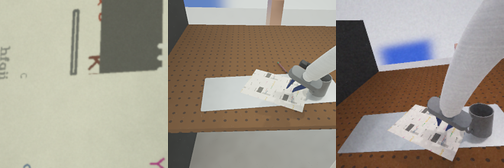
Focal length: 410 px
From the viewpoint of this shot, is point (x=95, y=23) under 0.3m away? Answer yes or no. yes
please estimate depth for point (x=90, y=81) Point (x=90, y=81) appears at a camera distance of 0.152m.
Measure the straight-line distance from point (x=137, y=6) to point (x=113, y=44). As the crow flies, point (x=137, y=6) to point (x=113, y=44) is 0.016m.
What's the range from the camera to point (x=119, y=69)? Point (x=119, y=69) has a depth from the camera of 0.148m.
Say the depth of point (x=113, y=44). From where the picture was taken, point (x=113, y=44) is about 0.151m away.
